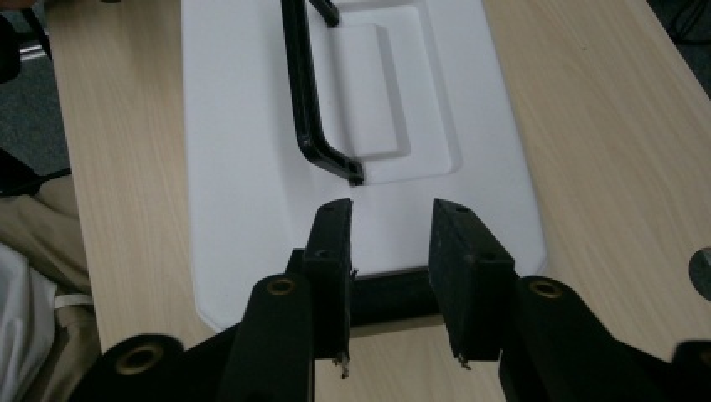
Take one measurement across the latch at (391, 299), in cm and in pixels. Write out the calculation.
Physical size ≈ 2.2 cm
Edge pixels: (388, 274), (395, 320)
Size in the image = √((395 − 388)² + (320 − 274)²) = 47 px
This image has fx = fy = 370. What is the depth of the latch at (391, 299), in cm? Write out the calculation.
Depth = focal length × physical size / size in the image = 370 × 2.2 / 47 = 17.3 cm
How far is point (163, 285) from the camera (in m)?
0.317
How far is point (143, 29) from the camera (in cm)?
38.0
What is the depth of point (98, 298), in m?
0.314
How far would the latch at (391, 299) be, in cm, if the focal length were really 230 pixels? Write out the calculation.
Depth = focal length × physical size / size in the image = 230 × 2.2 / 47 = 10.8 cm
